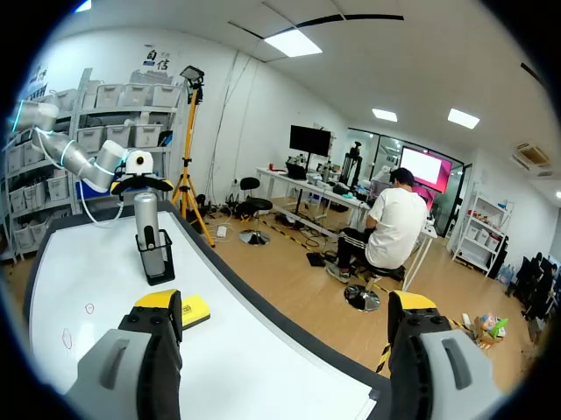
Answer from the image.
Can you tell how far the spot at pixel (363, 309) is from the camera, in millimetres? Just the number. 1329
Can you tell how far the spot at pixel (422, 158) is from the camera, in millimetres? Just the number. 1497
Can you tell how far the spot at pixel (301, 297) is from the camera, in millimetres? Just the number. 1429
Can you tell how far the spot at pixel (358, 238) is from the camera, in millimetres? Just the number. 1458
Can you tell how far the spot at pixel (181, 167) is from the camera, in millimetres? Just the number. 2097
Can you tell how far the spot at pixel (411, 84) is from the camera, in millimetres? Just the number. 1888
